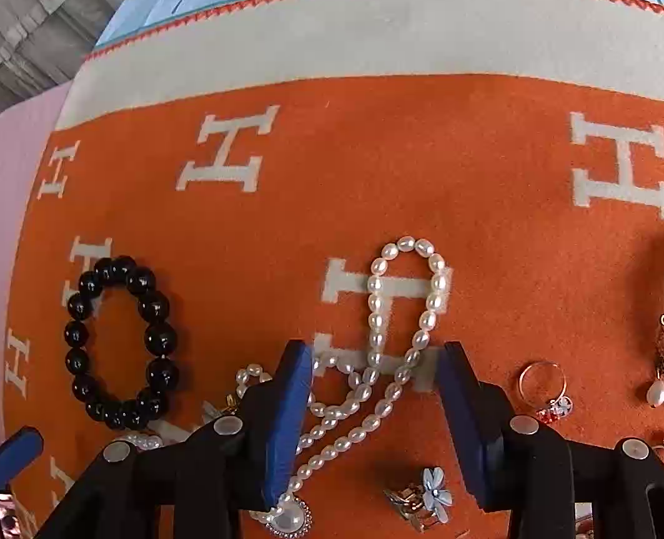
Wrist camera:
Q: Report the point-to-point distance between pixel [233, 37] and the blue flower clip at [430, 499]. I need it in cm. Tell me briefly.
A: Approximately 25.0 cm.
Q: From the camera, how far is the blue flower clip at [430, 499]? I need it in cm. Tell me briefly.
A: 11.2 cm, roughly.
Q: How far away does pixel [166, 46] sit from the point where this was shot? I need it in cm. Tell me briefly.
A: About 21.7 cm from the camera.
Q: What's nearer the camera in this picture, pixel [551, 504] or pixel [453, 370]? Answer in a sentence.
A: The closer one is pixel [551, 504].
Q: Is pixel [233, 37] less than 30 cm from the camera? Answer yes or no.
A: Yes
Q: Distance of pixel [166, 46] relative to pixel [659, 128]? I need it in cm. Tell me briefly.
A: Just about 29.4 cm.
